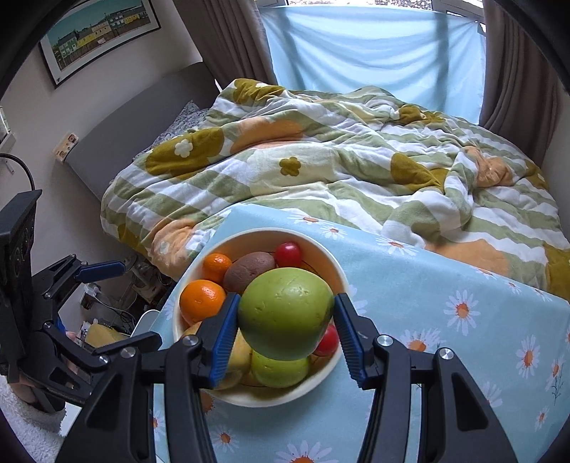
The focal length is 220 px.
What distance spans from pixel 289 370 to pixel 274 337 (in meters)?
0.089

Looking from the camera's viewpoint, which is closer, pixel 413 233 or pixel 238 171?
pixel 413 233

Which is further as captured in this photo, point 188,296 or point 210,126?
point 210,126

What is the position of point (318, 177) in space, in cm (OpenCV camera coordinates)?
(9.5, -19.0, 61.0)

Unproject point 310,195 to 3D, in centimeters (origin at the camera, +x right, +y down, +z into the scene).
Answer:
(6.8, -12.9, 57.5)

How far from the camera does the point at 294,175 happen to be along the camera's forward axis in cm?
62.6

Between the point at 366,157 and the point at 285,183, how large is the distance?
0.254 m

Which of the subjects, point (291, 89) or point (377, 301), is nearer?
point (377, 301)

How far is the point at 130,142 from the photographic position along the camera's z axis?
855 mm

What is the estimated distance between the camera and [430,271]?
8.67 inches

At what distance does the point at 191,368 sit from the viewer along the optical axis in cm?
6.4

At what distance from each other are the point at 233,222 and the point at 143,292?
1085mm

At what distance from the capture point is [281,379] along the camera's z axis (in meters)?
0.156

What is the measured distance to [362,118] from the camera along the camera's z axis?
0.727 m

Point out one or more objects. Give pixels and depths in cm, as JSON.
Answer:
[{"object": "daisy-print tablecloth", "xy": [444, 285], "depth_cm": 20.6}, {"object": "bowl", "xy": [342, 273], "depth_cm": 21.0}, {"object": "large green fruit", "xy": [285, 311], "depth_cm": 9.3}]

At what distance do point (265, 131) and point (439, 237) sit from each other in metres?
0.635

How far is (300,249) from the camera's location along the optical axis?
0.251 meters

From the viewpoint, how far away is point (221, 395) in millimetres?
164
